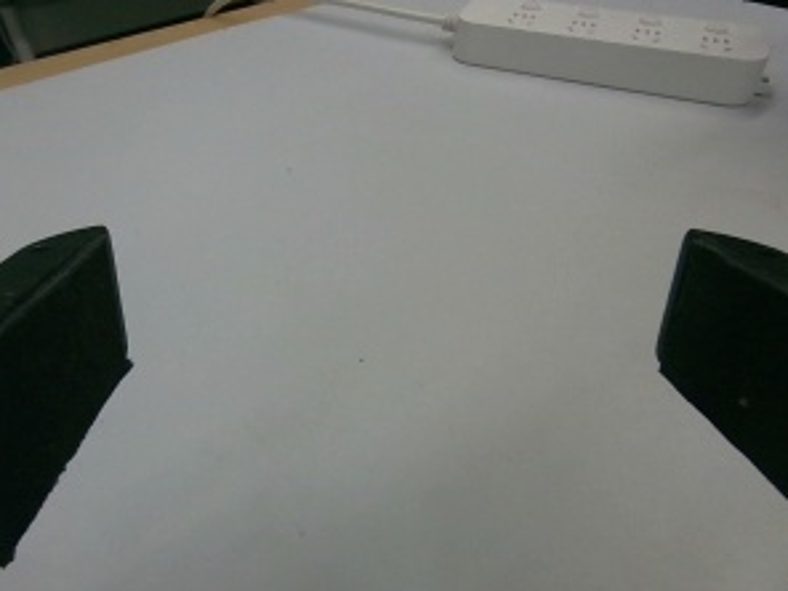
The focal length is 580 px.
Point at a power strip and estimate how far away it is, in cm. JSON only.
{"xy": [682, 57], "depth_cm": 36.8}
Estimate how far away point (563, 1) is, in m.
0.549
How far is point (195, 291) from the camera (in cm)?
25.8
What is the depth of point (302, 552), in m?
0.170
